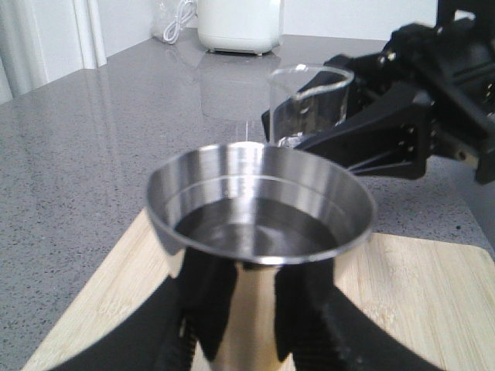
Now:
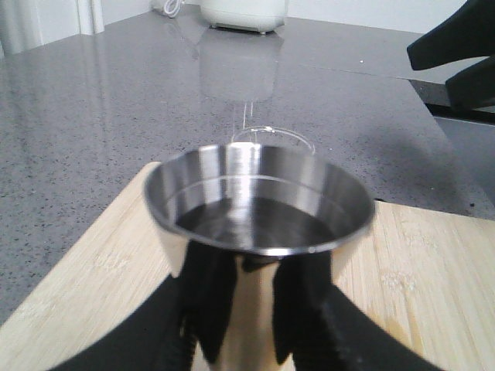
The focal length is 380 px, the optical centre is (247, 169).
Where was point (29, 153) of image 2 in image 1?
[37, 198]
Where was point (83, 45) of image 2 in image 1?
[86, 81]
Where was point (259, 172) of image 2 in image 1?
moved
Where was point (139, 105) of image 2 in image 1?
[140, 141]
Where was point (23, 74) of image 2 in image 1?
[31, 116]
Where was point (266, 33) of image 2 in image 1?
[263, 54]
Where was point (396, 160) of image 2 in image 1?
[386, 184]
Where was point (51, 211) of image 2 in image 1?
[59, 256]
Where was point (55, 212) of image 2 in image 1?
[63, 258]
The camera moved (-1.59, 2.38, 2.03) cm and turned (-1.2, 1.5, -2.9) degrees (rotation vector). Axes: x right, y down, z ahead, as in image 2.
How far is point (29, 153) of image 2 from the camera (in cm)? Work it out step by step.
Same point in image 1: (37, 198)
Lens distortion: small
Without the rotation = (37, 198) rotated by (1.2, -1.5, 2.9) degrees = (23, 179)
Shift in y = 179 - 153 = 26 px
Pixels from centre = 179 - 169 = 10 px
Depth = (focal length * move down - pixels from centre * move ahead) / shift = (380 * 2.38 - 10 * 2.03) / 26 = (904.4 - 20.3) / 26 = 884.1 / 26 = 34.0 cm
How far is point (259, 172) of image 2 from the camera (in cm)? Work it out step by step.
Same point in image 1: it moved, so can't triangulate
Estimated depth ≈ 9.6 cm
